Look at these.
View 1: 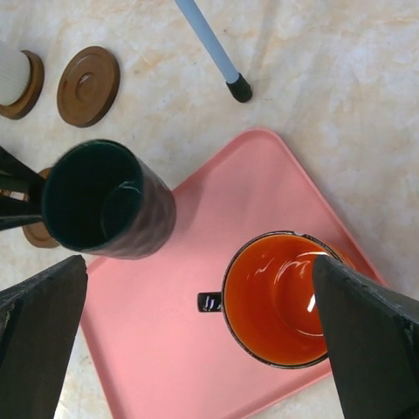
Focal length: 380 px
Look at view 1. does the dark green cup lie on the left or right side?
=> left
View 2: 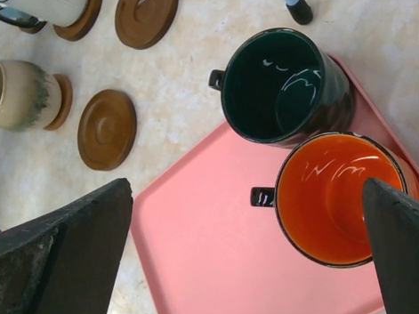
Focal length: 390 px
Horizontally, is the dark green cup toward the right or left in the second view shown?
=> right
